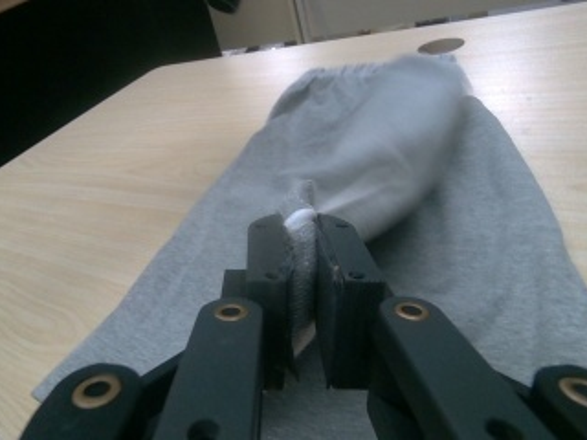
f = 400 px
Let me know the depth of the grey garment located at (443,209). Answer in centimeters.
25.0 cm
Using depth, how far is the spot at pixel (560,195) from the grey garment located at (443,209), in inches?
2.6 in
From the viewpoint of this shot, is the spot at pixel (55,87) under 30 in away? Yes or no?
no
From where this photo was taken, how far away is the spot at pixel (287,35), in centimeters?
224.0 cm
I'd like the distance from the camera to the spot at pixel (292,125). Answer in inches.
14.5 in
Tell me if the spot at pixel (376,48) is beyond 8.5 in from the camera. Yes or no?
yes
